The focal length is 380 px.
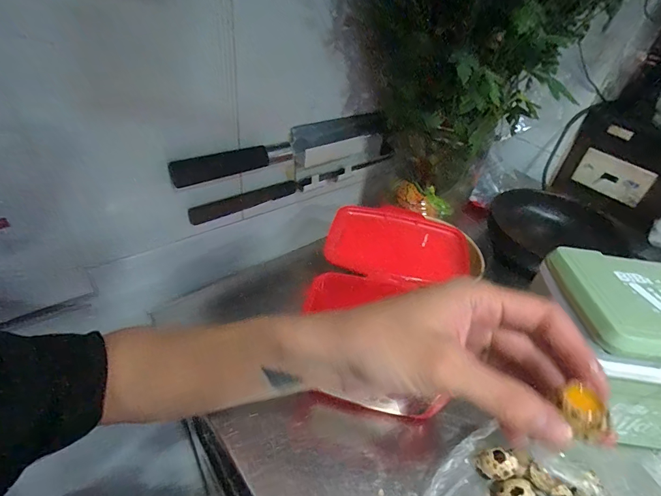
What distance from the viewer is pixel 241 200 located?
18.22 inches

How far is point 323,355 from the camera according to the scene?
217mm

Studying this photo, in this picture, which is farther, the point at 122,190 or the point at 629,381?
the point at 122,190

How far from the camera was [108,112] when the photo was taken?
12.34 inches

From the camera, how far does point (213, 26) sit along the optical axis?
0.208 meters

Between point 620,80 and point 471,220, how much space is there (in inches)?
16.67

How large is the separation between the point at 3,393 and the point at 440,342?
0.340 metres

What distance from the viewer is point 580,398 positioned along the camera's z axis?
0.603ft

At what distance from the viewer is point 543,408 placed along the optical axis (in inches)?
7.20

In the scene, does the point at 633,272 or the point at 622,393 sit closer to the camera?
the point at 622,393

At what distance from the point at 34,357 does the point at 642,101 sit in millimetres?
892

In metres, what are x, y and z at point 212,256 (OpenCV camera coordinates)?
(-0.151, 0.010, 0.482)

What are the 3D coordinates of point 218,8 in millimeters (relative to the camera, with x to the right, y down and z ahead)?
(-55, -117, 185)

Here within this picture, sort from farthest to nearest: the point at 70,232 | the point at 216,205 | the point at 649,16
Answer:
the point at 649,16 → the point at 216,205 → the point at 70,232

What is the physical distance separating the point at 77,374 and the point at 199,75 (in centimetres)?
27.3

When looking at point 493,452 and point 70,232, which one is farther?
point 70,232

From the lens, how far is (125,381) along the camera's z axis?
0.325 meters

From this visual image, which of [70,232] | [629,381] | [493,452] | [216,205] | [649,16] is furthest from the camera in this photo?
[649,16]

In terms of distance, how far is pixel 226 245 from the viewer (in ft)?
1.610

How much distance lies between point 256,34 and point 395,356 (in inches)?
9.21

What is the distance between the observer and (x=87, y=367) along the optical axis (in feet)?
1.085

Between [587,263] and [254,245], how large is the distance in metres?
0.381

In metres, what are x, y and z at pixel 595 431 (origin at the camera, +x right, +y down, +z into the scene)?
(0.124, 0.086, 0.177)
